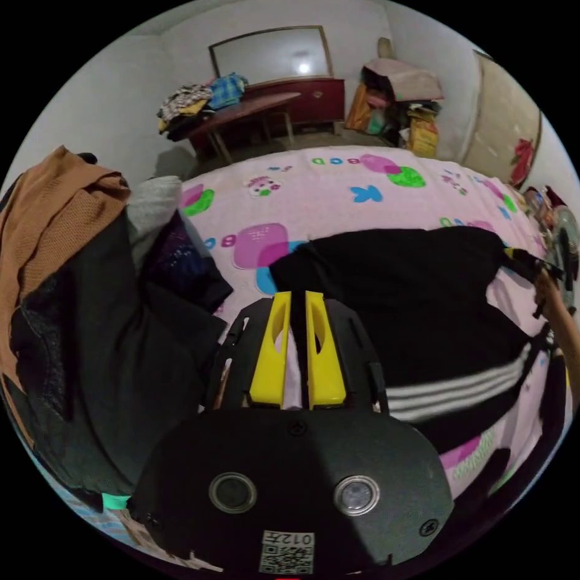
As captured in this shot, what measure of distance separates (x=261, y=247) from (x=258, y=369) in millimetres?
287

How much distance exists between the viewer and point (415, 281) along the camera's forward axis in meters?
0.251

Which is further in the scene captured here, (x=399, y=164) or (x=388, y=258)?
(x=399, y=164)

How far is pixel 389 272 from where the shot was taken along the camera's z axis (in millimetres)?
266

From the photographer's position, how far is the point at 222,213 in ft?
1.299

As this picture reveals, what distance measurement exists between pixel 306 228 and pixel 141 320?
0.304 metres

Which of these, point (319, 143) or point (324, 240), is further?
point (319, 143)

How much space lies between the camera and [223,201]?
16.38 inches

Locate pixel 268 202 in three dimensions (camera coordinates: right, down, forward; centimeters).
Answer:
(-5.0, -20.6, 38.0)

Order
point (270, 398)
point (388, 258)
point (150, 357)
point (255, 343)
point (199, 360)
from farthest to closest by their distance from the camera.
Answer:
point (388, 258)
point (199, 360)
point (150, 357)
point (255, 343)
point (270, 398)

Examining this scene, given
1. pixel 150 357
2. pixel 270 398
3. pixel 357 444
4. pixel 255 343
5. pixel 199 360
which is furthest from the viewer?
pixel 199 360

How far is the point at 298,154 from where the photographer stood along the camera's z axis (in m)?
0.446

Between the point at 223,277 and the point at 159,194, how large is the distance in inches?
7.25

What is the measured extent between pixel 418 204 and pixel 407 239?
0.127 meters

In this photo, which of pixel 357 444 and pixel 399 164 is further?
pixel 399 164

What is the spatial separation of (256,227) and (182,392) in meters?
0.324

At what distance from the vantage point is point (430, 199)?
0.315 metres

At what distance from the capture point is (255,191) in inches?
16.00

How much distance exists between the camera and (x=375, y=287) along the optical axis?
268 millimetres

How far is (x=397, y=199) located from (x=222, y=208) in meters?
0.428

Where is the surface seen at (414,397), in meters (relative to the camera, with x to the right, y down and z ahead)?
(0.176, 0.149, 0.177)

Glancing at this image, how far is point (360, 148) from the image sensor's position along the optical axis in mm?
430

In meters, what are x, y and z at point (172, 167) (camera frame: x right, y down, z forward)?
(-1.433, -1.508, 1.541)
